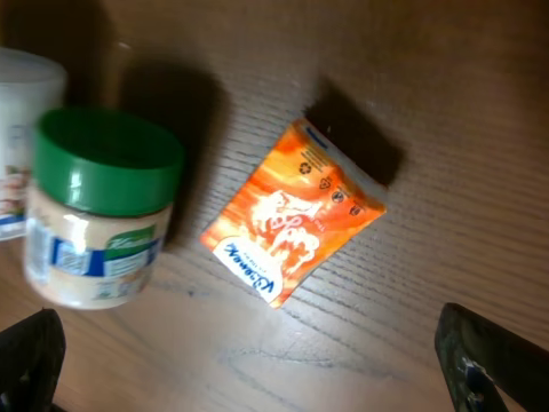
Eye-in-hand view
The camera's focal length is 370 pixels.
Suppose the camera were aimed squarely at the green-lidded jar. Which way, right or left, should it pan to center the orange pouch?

right

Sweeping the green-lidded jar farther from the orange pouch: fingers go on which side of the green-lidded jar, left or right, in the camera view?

right

